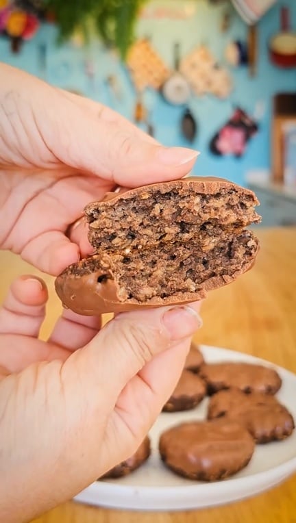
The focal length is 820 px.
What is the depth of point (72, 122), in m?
0.297
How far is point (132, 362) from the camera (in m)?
0.270
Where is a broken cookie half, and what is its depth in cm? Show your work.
Position in the image: (162, 246)
Endpoints: (55, 289), (257, 204)
Size in pixels = √((257 − 55)² + (289 − 204)²) = 219 px
Physical size ≈ 7.3 cm
Depth = focal length × physical size ÷ size in pixels = 820 × 7.3 ÷ 219 = 27.3 cm
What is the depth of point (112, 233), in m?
0.274
